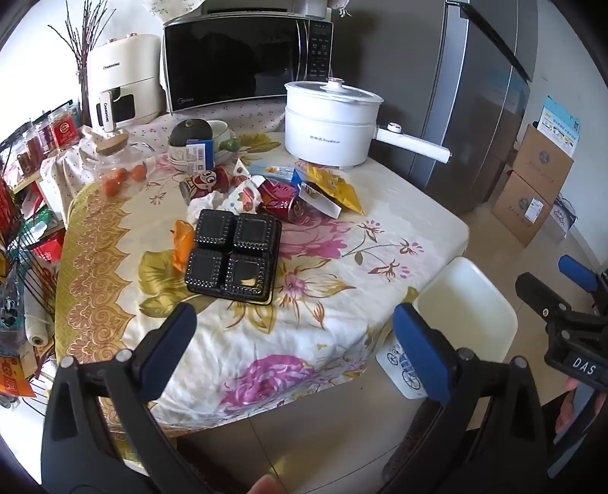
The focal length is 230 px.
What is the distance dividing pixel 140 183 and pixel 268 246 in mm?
402

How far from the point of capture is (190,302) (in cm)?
27.0

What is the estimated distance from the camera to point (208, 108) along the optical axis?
21.08 inches

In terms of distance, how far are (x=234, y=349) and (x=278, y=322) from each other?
0.061 metres

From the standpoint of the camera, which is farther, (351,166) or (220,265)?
(351,166)

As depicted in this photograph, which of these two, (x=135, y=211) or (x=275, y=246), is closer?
(x=275, y=246)

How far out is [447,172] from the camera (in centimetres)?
58.4

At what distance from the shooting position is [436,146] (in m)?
0.464

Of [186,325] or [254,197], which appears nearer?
[186,325]

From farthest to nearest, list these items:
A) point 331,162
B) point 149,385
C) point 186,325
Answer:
point 331,162
point 186,325
point 149,385

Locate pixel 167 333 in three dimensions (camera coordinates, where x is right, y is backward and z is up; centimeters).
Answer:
(-5.1, -7.9, -3.8)

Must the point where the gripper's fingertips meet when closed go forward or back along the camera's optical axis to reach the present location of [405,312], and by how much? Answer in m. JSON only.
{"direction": "back", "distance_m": 0.037}

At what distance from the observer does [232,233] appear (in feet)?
0.931

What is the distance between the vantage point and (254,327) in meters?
0.256

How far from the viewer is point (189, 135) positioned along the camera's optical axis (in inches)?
16.98

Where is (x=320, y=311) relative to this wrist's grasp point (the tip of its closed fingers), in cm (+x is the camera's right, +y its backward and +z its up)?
(3.2, -13.9, -5.1)

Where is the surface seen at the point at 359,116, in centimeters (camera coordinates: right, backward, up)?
(13.6, -42.4, 25.5)

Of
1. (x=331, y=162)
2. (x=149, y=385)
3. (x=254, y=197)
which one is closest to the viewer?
(x=149, y=385)

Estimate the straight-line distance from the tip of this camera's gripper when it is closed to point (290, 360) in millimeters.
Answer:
147

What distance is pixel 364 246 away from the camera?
1.146ft

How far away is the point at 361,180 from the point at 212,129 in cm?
37.4

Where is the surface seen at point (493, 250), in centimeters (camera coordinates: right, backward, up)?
(92.7, -78.7, -5.1)

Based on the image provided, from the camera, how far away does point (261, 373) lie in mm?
225

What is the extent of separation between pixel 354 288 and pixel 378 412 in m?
0.381

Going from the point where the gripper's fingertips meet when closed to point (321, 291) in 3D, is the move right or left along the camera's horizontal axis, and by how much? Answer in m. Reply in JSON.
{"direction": "right", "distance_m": 0.035}

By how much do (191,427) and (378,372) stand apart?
44.3 cm

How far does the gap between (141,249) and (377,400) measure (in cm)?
58.6
